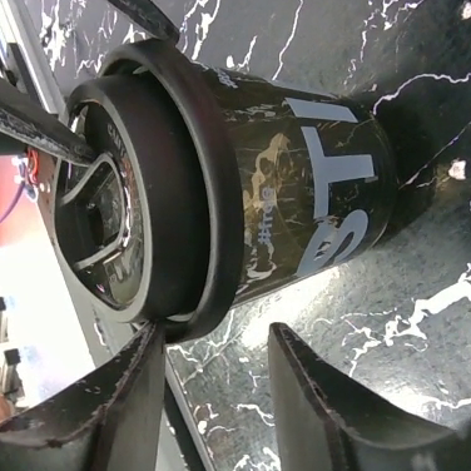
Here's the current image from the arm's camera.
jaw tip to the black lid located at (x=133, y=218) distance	1.7 in
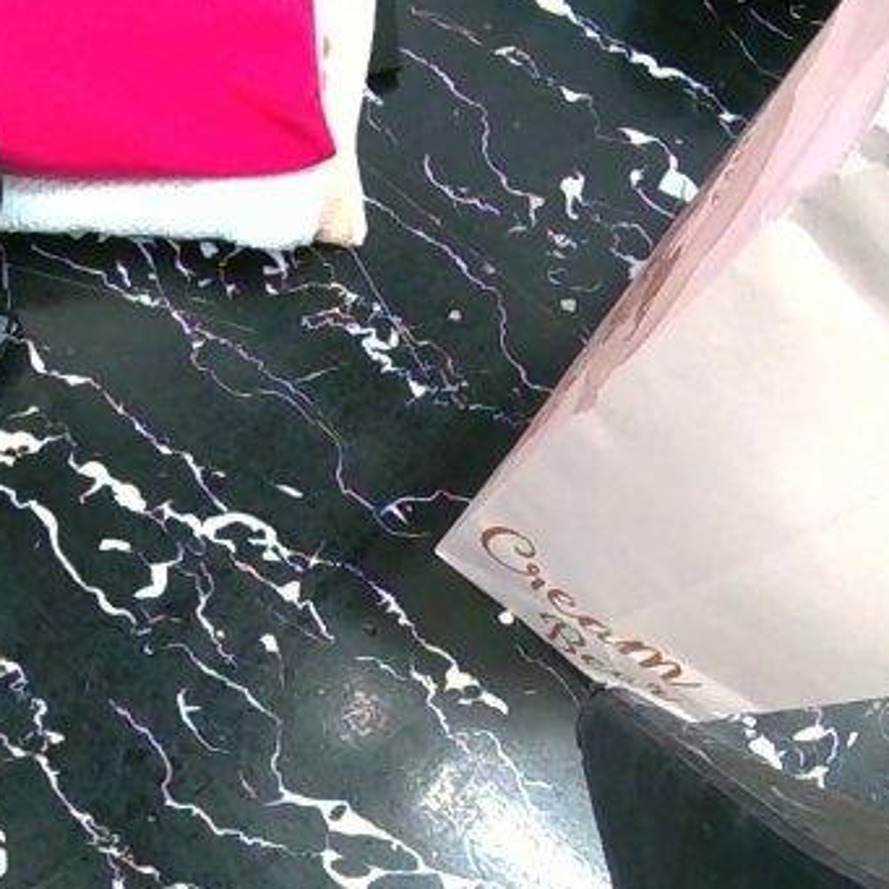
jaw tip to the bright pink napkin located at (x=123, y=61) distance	12.0 in
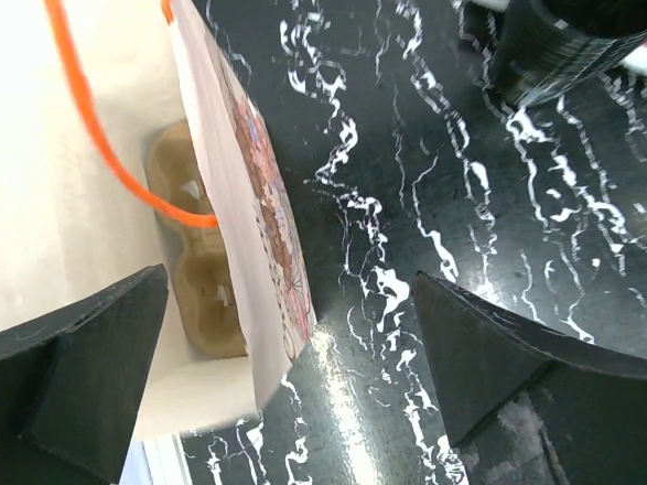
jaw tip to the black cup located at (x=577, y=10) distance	13.1 in
